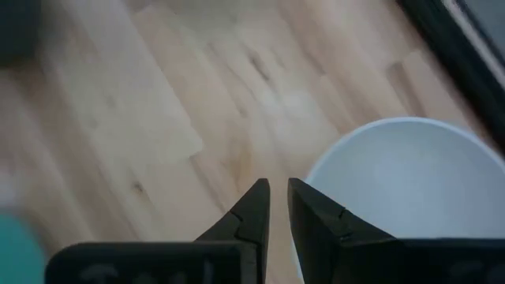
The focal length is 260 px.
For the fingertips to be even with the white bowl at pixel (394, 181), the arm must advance 0.084 m.
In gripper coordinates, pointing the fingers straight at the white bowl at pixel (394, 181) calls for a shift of 0.102 m to the right and 0.045 m down.
